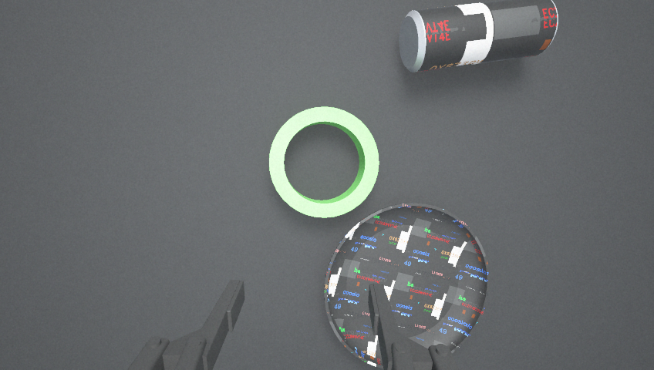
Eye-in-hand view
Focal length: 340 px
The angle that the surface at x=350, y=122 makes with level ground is 0 degrees.
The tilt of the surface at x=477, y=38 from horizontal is 24 degrees.
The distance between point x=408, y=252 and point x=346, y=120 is 153 mm.
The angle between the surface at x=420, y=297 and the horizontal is 0 degrees.
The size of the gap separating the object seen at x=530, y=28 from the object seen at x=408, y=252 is 125 mm.
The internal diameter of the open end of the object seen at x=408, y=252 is 168 mm.
